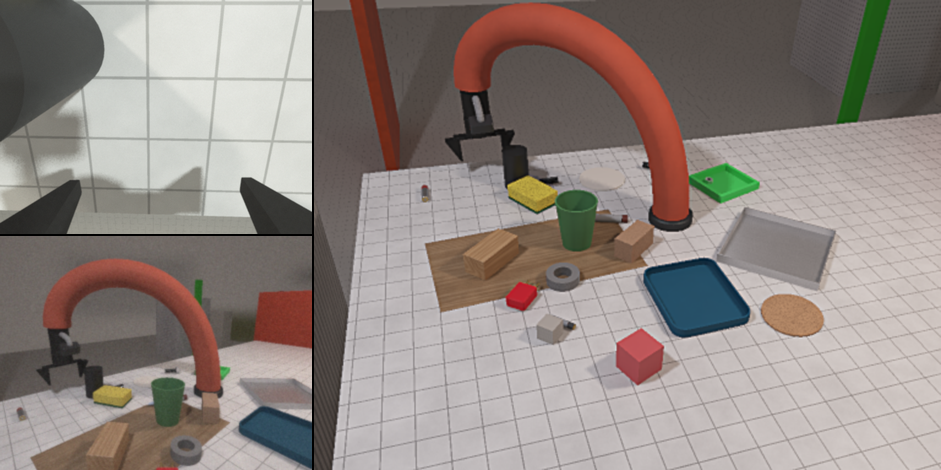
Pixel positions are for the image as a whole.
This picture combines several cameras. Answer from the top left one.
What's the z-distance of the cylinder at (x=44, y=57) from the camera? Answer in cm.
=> approximately 7 cm
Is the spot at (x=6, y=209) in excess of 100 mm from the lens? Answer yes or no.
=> yes
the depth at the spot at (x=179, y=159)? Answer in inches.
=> approximately 6 in
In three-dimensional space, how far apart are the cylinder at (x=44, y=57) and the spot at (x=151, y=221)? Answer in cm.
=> approximately 111 cm
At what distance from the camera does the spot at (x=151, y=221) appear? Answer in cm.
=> approximately 106 cm
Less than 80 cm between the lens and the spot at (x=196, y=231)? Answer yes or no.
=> no
